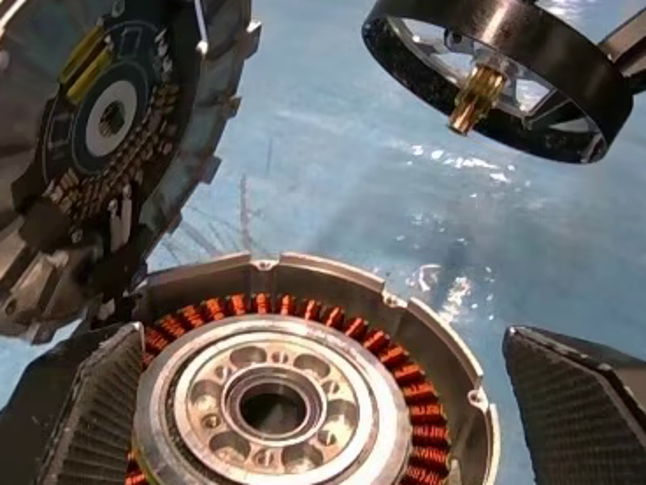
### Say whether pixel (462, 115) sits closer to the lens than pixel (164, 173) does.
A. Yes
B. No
B

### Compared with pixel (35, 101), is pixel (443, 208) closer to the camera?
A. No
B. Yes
A

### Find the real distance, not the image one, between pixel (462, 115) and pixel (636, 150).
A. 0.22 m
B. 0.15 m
B

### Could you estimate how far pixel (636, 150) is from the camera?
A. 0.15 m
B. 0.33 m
B

